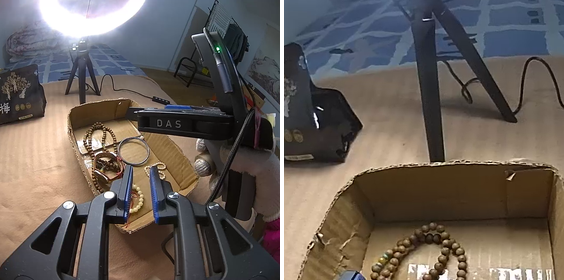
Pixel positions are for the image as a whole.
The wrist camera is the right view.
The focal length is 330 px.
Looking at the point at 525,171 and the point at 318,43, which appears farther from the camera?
the point at 318,43

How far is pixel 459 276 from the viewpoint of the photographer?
227 millimetres

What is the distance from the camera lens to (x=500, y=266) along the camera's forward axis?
0.230 metres

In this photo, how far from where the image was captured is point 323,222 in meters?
0.231

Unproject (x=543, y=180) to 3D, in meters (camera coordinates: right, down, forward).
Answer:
(0.087, 0.029, 0.228)

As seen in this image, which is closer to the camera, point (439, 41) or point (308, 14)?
point (439, 41)

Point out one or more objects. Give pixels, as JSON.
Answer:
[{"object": "ring light tripod", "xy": [433, 72]}]

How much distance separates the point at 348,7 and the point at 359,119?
73.7 cm

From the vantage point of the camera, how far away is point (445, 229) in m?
0.268

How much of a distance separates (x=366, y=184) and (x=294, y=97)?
0.155 m

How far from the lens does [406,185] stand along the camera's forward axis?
0.261 meters

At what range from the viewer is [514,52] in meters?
0.522

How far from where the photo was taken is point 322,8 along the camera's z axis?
108.3 centimetres

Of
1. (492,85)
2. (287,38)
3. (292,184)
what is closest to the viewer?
(492,85)

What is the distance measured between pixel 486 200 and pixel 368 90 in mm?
308

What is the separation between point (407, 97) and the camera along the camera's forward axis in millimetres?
459

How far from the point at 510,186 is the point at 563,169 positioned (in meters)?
0.092

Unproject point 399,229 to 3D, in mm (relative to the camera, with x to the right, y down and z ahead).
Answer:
(-22, 77, 278)
